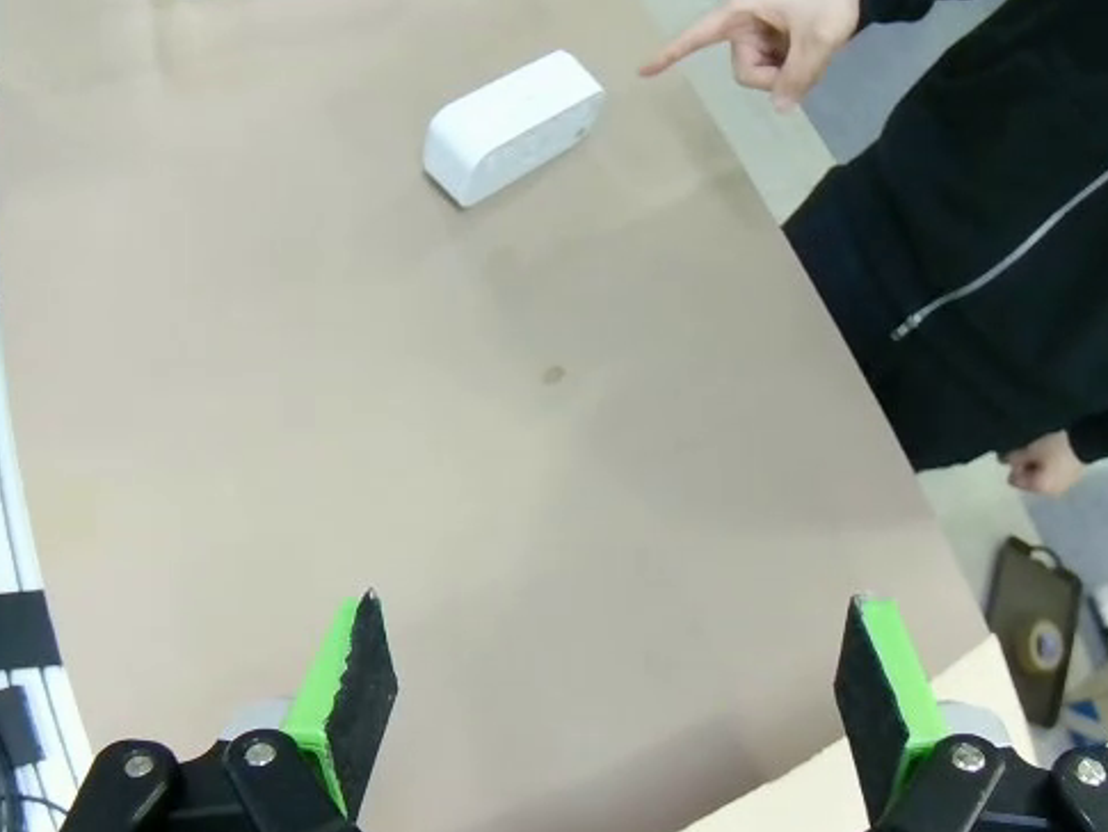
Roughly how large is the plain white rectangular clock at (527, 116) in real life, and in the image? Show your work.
Physical span ≈ 14.4 cm
Edge pixels: (426, 175), (594, 77)
Apparent span = √((594 − 426)² + (175 − 77)²) = 194 px
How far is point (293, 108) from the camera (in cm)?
59.7
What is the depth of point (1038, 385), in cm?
62.4
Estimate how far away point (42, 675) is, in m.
0.505
